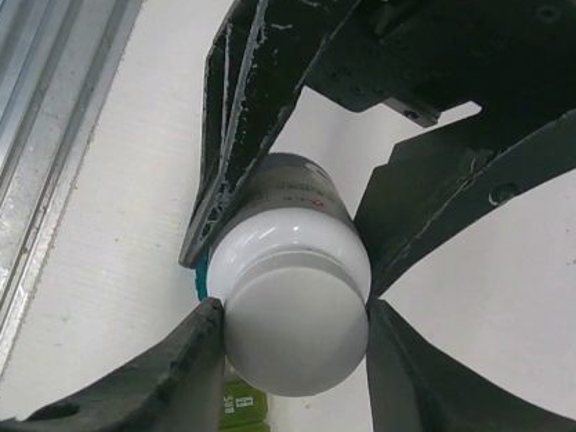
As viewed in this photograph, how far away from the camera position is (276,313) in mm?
137

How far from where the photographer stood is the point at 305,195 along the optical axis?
0.551ft

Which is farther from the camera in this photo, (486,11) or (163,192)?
(163,192)

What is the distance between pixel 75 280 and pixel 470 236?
1.017 ft

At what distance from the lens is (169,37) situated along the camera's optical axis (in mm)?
415

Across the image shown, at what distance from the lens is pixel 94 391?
0.277 ft

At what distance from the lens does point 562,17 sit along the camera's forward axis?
0.120 m

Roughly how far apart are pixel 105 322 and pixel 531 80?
0.327m

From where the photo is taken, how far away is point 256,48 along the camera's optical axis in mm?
134

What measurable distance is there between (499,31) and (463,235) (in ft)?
1.085

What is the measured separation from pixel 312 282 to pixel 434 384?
0.054 meters

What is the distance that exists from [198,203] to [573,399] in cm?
41.2

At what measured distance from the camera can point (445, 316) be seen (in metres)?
0.430

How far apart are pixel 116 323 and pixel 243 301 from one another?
0.275 meters

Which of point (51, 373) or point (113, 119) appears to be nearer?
point (51, 373)

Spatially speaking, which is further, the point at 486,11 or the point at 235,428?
the point at 235,428

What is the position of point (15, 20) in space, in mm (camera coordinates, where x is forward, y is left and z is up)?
(399, 196, 141)

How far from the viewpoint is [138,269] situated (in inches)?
15.35

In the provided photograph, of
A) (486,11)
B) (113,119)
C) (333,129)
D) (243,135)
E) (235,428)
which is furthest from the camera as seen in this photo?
(333,129)

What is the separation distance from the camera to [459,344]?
1.408 feet

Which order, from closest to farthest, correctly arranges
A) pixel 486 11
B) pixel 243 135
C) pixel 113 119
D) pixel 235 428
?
1. pixel 486 11
2. pixel 243 135
3. pixel 235 428
4. pixel 113 119

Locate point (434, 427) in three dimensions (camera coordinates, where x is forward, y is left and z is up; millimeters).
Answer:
(74, -21, -30)

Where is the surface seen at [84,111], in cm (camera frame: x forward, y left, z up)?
(39.9, 14.8, 7.6)
